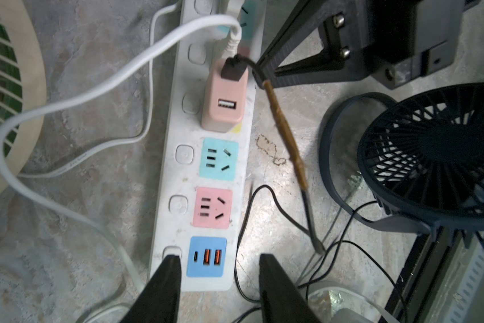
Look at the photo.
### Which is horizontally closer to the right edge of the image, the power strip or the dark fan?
The dark fan.

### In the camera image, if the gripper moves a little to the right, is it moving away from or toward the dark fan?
Toward.

